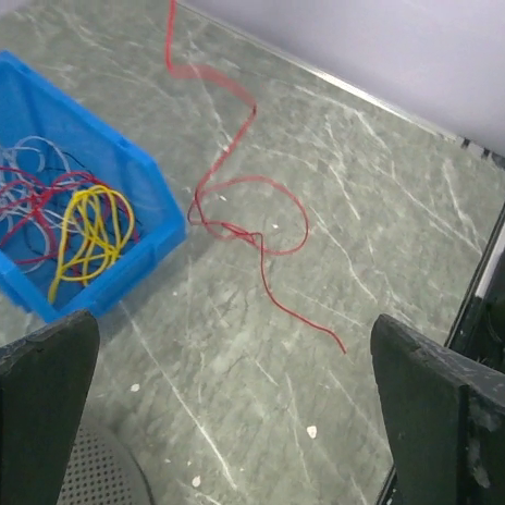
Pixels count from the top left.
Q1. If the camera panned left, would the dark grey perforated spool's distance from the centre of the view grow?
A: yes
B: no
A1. B

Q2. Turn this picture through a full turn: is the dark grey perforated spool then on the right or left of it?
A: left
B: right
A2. A

